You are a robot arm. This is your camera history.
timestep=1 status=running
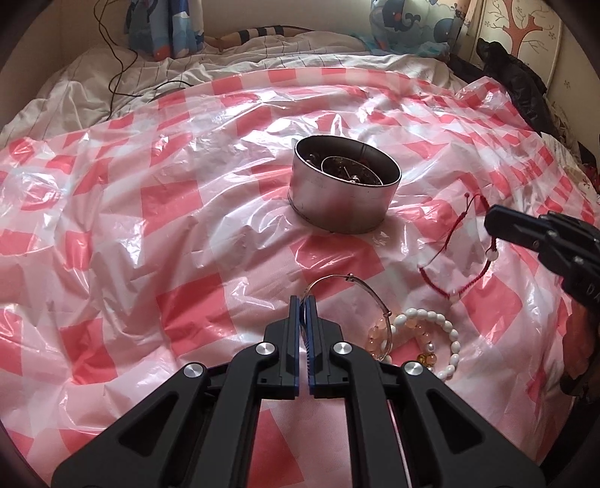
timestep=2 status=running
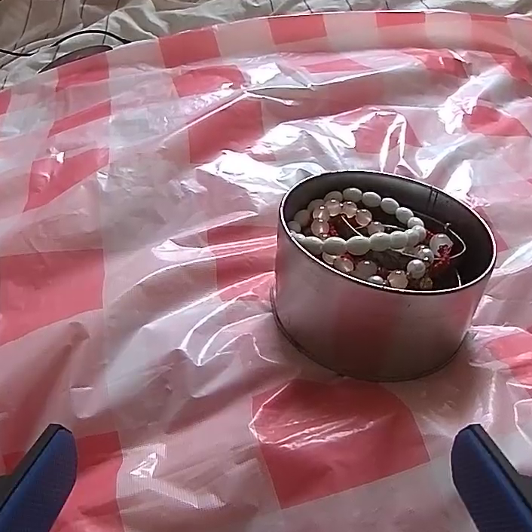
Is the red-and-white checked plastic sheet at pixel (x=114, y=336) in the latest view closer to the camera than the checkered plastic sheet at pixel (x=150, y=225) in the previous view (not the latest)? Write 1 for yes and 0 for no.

0

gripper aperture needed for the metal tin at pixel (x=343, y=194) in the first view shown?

About 8.8 cm.

